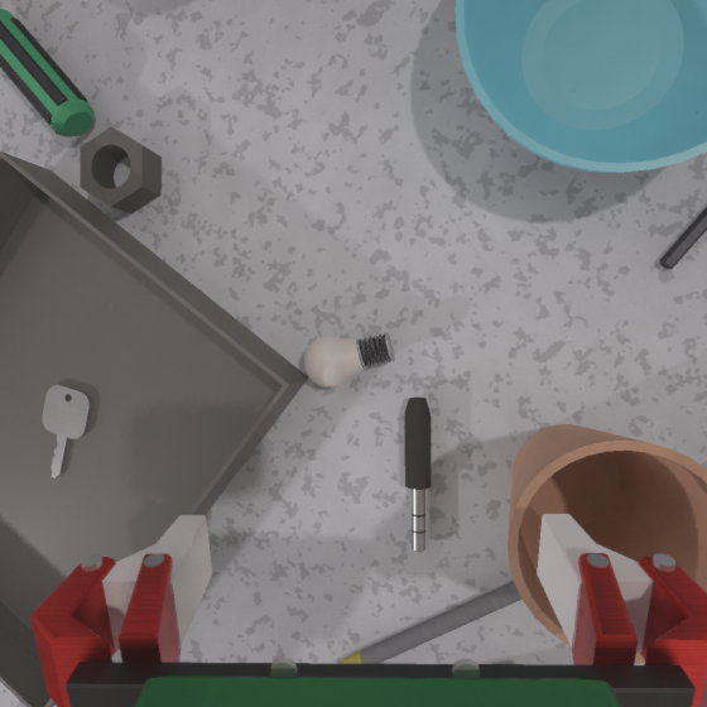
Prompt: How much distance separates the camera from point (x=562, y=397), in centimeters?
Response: 23.4 cm

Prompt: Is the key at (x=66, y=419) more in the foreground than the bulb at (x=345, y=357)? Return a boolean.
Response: false

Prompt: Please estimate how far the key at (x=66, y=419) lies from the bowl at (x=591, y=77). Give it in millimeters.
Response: 292 mm

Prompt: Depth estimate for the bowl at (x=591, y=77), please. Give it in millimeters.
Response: 221 mm

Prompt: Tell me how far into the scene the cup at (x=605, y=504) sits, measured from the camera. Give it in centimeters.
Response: 22.9 cm

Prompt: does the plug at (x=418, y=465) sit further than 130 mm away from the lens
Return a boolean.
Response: true

